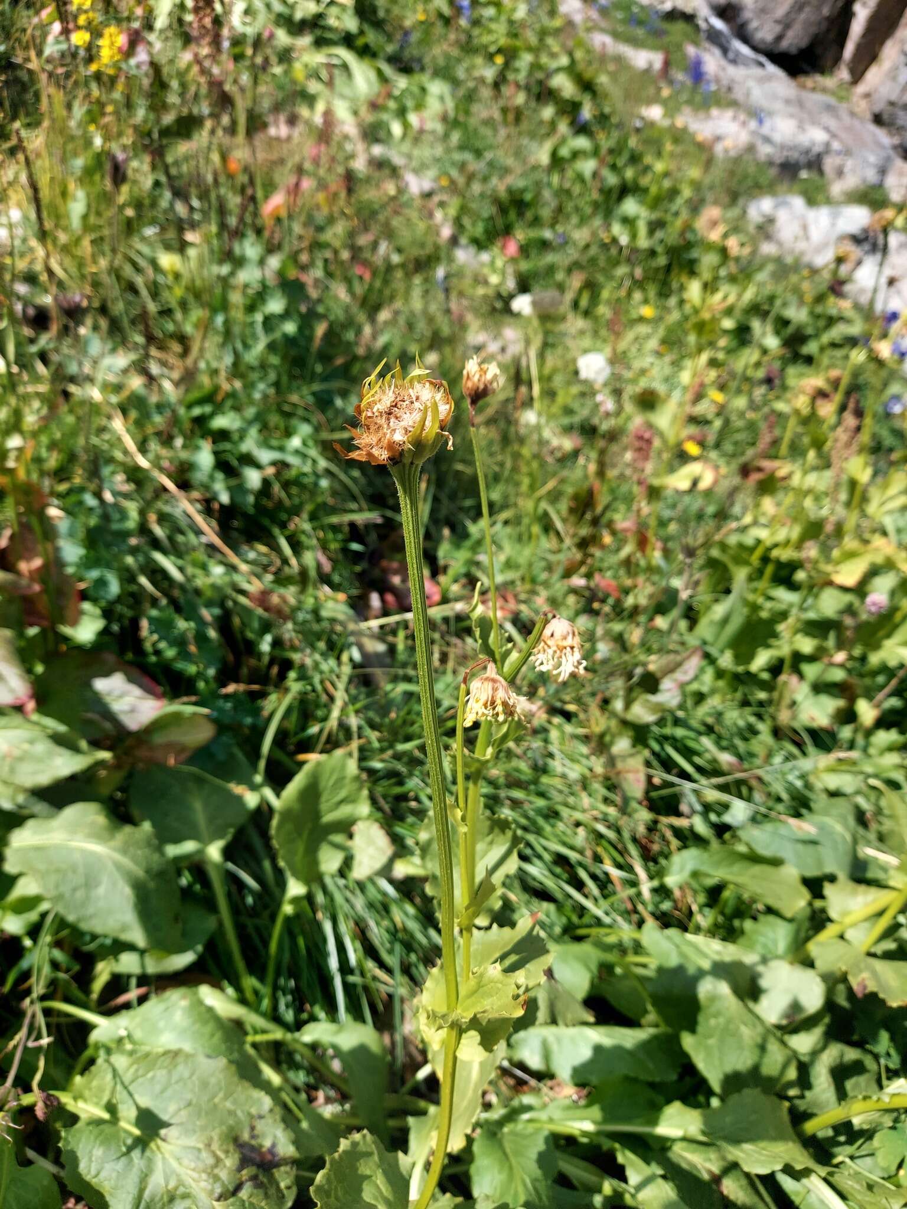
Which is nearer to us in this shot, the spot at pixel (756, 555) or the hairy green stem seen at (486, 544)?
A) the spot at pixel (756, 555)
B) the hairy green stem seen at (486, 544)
B
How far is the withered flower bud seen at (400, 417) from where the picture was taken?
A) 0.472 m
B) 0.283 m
B
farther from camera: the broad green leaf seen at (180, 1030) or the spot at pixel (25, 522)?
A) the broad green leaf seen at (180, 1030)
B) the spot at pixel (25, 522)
B
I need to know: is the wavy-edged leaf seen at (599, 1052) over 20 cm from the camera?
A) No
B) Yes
B
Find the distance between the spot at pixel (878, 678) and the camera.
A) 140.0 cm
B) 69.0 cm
B
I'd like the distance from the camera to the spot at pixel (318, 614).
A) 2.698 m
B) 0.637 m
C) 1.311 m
B
